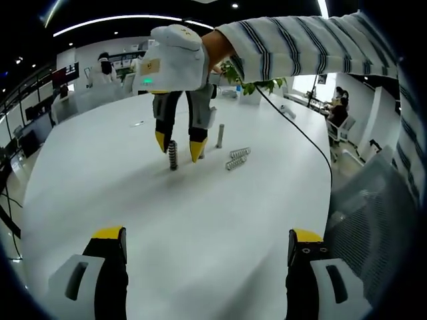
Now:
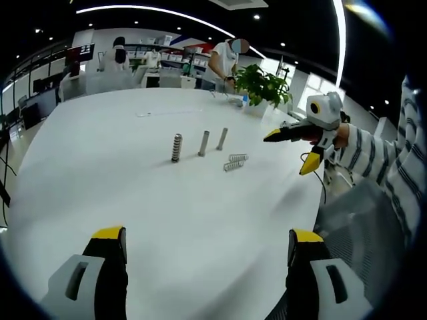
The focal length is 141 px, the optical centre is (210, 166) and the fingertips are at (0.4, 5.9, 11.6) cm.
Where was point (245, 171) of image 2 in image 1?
[249, 166]
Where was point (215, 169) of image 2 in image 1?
[217, 169]
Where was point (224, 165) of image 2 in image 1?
[226, 163]
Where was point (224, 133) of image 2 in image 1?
[221, 130]
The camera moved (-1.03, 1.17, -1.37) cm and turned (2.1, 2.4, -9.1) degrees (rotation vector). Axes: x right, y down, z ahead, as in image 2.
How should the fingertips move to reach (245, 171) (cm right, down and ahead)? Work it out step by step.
Same point in image 1: (249, 166)
Lens distortion: small
With the camera's turn undone = (249, 166) rotated by (-2.1, -2.4, 9.1) degrees = (242, 177)
Disparity in y = 177 - 171 = 6 px, too small to triangulate
Depth by eye ≈ 31.3 cm
Right of the camera ≈ 8.0 cm
Down from the camera ≈ 1.1 cm
Offset = (right, down, depth) - fingertips = (8.0, 1.1, 31.3) - (0.4, 5.9, 11.6) = (7.6, -4.8, 19.7) cm
Would closing now pinch that exact spot? no
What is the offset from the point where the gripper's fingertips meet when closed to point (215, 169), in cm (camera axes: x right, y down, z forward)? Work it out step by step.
Same point in image 1: (217, 169)
Lens distortion: small
With the camera's turn undone = (217, 169) rotated by (-2.1, -2.4, 9.1) degrees = (210, 175)
Disparity in y = 175 - 169 = 6 px, too small to triangulate
Depth by eye ≈ 29.2 cm
Right of the camera = (x - centre x) · depth / focal length = (215 - 210) · 29.2 / 141 = 1.0 cm
Down from the camera = (y - centre y) · depth / focal length = (169 - 166) · 29.2 / 141 = 0.6 cm
Offset = (right, down, depth) - fingertips = (1.0, 0.6, 29.2) - (0.4, 5.9, 11.6) = (0.6, -5.3, 17.6) cm
Would closing now pinch that exact spot? no
